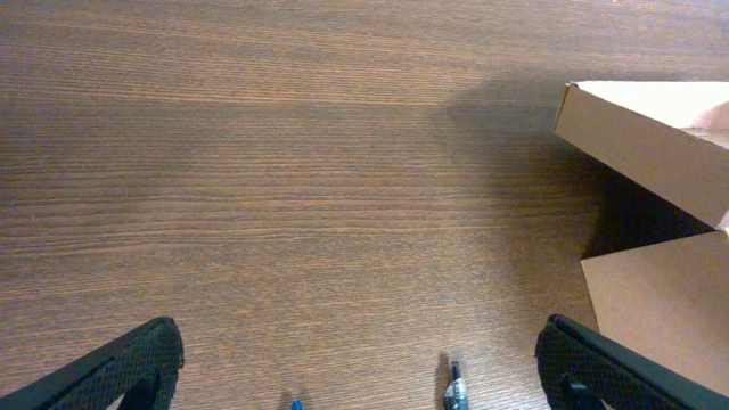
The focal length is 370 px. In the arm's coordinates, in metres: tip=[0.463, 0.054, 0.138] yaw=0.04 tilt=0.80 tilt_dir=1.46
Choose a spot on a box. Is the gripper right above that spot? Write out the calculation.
Box: at (649, 126)
Going straight down, the gripper lands at: (326, 333)
Error right in the picture ≈ 0.180 m
Error up in the picture ≈ 0.118 m
Picture right, in the arm's axes = (cos(yaw), sin(yaw)) = (cos(0.04), sin(0.04)) = (0.999, 0.040)
Picture up, in the arm's axes = (-sin(yaw), cos(yaw)) = (-0.040, 0.999)
Move = error right × picture right + error up × picture up = 0.180 × (0.999, 0.040) + 0.118 × (-0.040, 0.999) = (0.175, 0.125) m
Goal = tip + move = (0.463, 0.054) + (0.175, 0.125) = (0.638, 0.179) m
Distance to move = √(0.175² + 0.125²) = 0.215 m
Lined up (within 0.02 m)? 0.215 ≥ 0.02, so no
